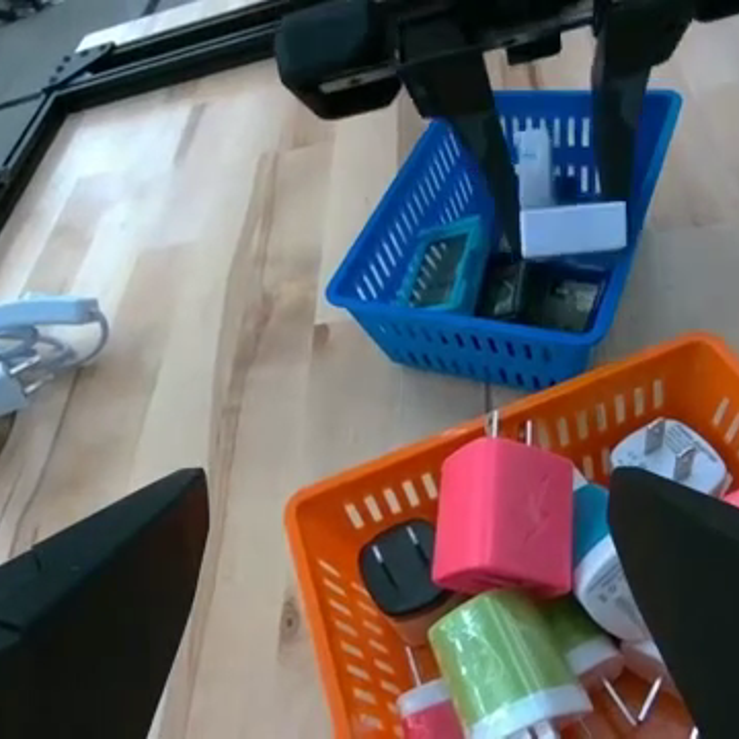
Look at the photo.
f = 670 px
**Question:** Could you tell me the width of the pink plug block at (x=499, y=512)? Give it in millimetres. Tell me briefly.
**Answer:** The pink plug block at (x=499, y=512) measures 38 mm across.

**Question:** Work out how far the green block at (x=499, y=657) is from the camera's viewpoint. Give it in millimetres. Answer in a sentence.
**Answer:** Seen from the camera, the green block at (x=499, y=657) lies at a depth of 166 mm.

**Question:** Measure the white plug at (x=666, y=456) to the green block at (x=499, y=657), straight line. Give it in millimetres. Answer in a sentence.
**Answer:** Going straight from the white plug at (x=666, y=456) to the green block at (x=499, y=657) covers 88 mm.

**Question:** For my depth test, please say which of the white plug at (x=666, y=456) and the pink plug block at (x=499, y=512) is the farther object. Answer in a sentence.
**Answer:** Looking at the white plug at (x=666, y=456) and the pink plug block at (x=499, y=512), the one further back is the white plug.

